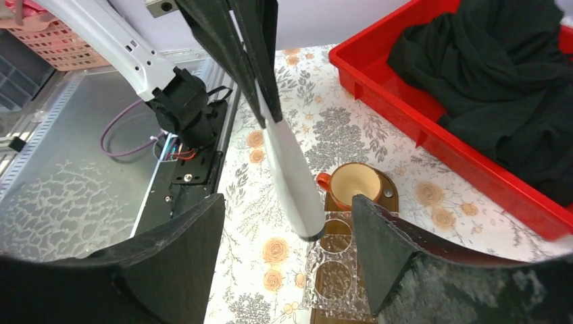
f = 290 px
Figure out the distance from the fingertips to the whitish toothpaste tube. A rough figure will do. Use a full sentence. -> The whitish toothpaste tube sits 23 mm from the gripper's fingertips.
